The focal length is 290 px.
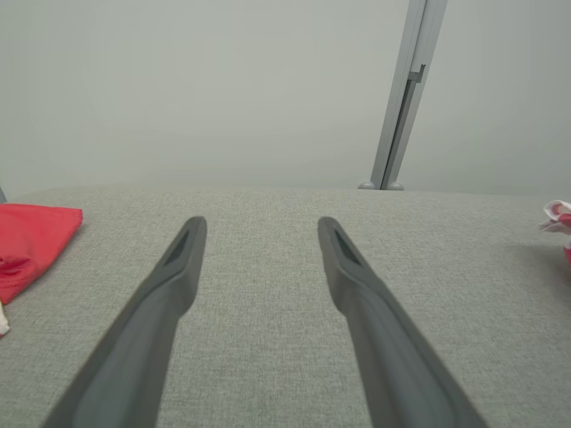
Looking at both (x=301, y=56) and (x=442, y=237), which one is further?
(x=301, y=56)

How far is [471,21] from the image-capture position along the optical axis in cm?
53.1

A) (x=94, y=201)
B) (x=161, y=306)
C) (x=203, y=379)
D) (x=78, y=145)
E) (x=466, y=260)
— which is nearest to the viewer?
(x=161, y=306)

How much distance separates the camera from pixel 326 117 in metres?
0.620

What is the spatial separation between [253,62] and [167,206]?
1.221 feet

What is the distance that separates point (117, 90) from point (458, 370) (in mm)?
702

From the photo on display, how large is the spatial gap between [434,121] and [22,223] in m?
0.708

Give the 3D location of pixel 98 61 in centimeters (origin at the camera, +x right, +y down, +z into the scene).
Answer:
(-37.6, -30.7, 54.8)

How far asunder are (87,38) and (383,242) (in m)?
0.652

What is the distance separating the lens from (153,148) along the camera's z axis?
649mm

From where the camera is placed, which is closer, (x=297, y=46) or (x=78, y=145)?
(x=297, y=46)

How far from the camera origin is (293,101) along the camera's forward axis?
0.601 m

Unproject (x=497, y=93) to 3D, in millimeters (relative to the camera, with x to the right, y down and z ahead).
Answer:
(436, -248, 601)

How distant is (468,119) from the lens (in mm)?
629

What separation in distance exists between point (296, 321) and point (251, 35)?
0.533 meters

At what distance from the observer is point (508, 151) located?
668 millimetres

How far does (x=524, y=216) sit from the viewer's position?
357mm

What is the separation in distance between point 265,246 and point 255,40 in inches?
17.70

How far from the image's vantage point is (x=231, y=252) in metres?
0.265

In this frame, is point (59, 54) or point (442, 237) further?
point (59, 54)

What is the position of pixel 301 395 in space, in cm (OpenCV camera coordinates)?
(0.9, 10.2, 16.5)

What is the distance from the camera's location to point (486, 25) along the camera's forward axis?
53.4 centimetres

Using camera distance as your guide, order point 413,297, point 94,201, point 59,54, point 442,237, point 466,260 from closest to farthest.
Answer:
point 413,297 → point 466,260 → point 442,237 → point 94,201 → point 59,54
